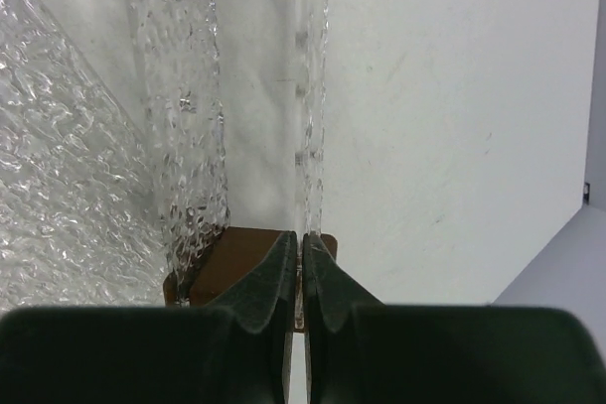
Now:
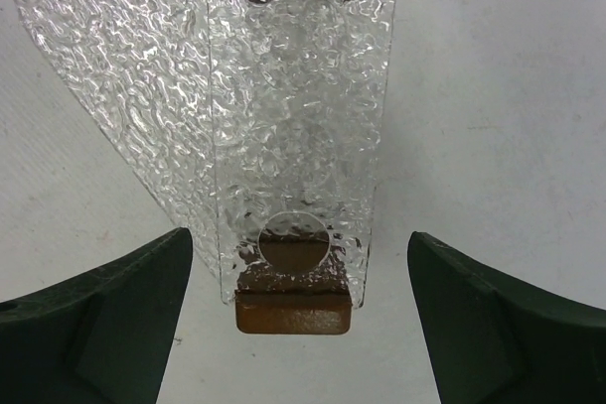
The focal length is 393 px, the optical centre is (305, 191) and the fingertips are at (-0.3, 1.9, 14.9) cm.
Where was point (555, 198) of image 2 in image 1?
[358, 148]
